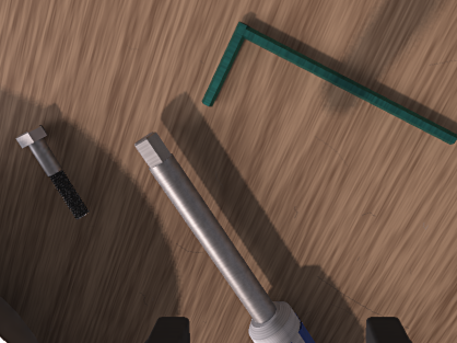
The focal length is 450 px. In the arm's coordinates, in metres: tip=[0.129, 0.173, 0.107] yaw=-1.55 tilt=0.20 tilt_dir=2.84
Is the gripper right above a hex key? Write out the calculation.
Hex key: pixel (320, 72)
Going straight down, the gripper lands at: (284, 232)
Error right in the picture ~ 0.012 m
Error up in the picture ~ 0.063 m
Picture right, in the arm's axes = (cos(yaw), sin(yaw)) = (cos(-1.55), sin(-1.55)) = (0.021, -1.000)
Picture up, in the arm's axes = (-sin(yaw), cos(yaw)) = (1.000, 0.021)
Move = error right * picture right + error up * picture up = 0.012 * (0.021, -1.000) + 0.063 * (1.000, 0.021) = (0.063, -0.011) m
New position = tip + move = (0.129, 0.173) + (0.063, -0.011) = (0.192, 0.162) m
Length of the move = sqrt(0.063**2 + (-0.011)**2) = 0.064 m
Lined up (within 0.02 m)? 0.064 >= 0.02, so no
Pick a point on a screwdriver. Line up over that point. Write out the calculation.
Screwdriver: pixel (269, 317)
Going straight down, the gripper lands at: (284, 232)
Error right in the picture ~ -0.006 m
Error up in the picture ~ -0.027 m
Picture right, in the arm's axes = (cos(yaw), sin(yaw)) = (cos(-1.55), sin(-1.55)) = (0.021, -1.000)
Picture up, in the arm's axes = (-sin(yaw), cos(yaw)) = (1.000, 0.021)
Move = error right * picture right + error up * picture up = -0.006 * (0.021, -1.000) + (-0.027) * (1.000, 0.021) = (-0.027, 0.005) m
New position = tip + move = (0.129, 0.173) + (-0.027, 0.005) = (0.102, 0.178) m
Length of the move = sqrt((-0.027)**2 + 0.005**2) = 0.027 m
Lined up before moving (within 0.02 m)? 0.027 >= 0.02, so no
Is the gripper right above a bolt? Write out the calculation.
Bolt: pixel (53, 169)
Going straight down, the gripper lands at: (284, 232)
Error right in the picture ~ -0.085 m
Error up in the picture ~ 0.029 m
Picture right, in the arm's axes = (cos(yaw), sin(yaw)) = (cos(-1.55), sin(-1.55)) = (0.021, -1.000)
Picture up, in the arm's axes = (-sin(yaw), cos(yaw)) = (1.000, 0.021)
Move = error right * picture right + error up * picture up = -0.085 * (0.021, -1.000) + 0.029 * (1.000, 0.021) = (0.027, 0.086) m
New position = tip + move = (0.129, 0.173) + (0.027, 0.086) = (0.156, 0.259) m
Length of the move = sqrt(0.027**2 + 0.086**2) = 0.090 m
Lined up (within 0.02 m)? 0.090 >= 0.02, so no
